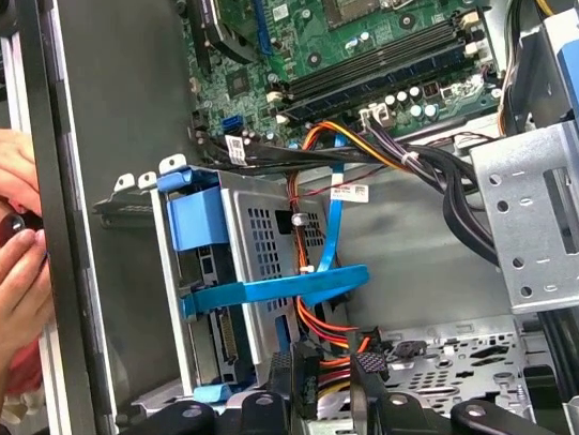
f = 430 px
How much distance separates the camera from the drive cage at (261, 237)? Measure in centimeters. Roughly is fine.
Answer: Its depth is about 24 centimeters.
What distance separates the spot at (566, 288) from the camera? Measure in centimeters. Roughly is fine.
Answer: I'd say 14 centimeters.
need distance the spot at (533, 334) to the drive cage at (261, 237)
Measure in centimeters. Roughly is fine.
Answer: Just about 18 centimeters.
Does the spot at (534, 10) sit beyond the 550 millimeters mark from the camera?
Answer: No
